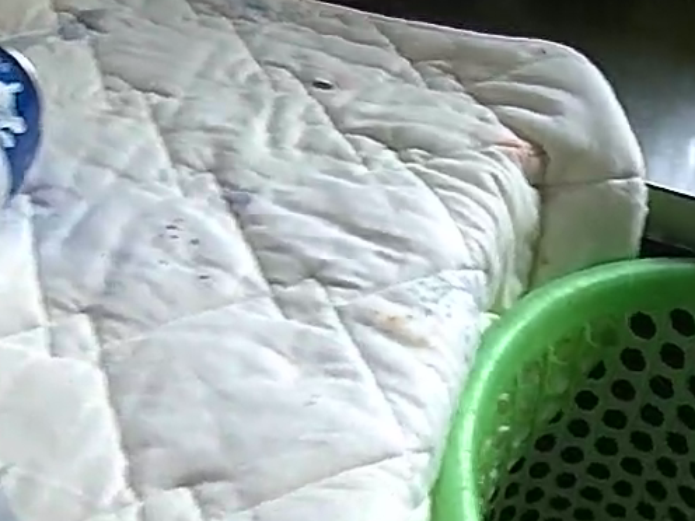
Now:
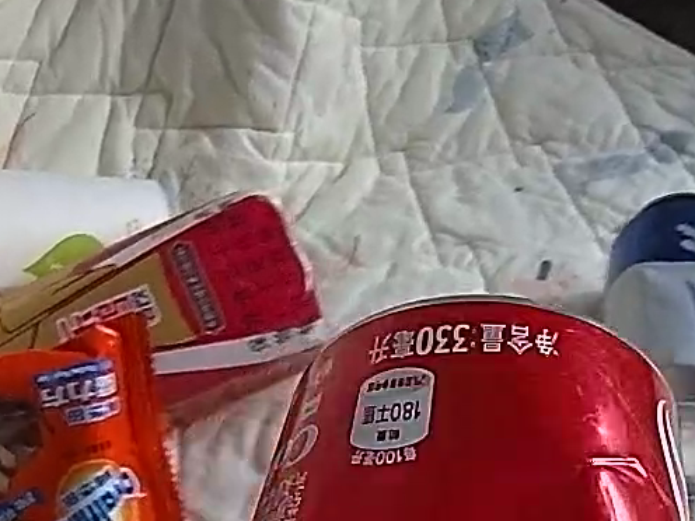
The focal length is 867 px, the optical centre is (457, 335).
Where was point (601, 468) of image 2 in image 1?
moved
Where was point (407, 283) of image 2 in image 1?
out of view
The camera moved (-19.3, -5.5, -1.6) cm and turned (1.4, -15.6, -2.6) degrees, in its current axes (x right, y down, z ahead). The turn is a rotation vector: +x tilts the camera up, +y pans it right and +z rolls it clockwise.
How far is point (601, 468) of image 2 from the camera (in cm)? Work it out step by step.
Match in image 1: it moved, so can't triangulate
Estimated depth ≈ 10.1 cm
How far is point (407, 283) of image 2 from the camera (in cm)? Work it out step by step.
Match in image 1: out of view, so can't triangulate
Estimated depth ≈ 38.2 cm
